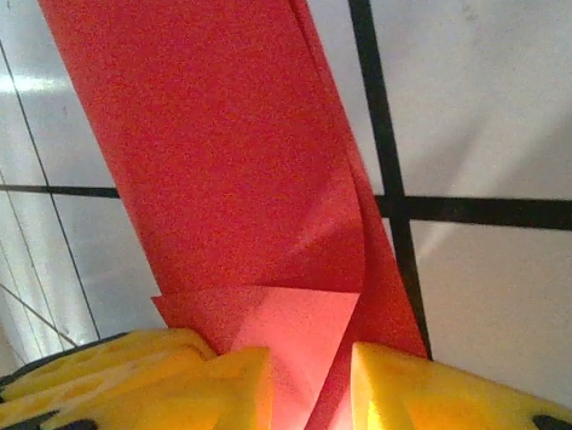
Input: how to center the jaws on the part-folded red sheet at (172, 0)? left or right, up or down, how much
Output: Needs 28mm left and 64mm up to point at the part-folded red sheet.
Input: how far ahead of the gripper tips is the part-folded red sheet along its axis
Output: Around 37mm forward.
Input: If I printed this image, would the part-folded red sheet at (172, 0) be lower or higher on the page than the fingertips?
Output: The part-folded red sheet at (172, 0) is higher in the image.
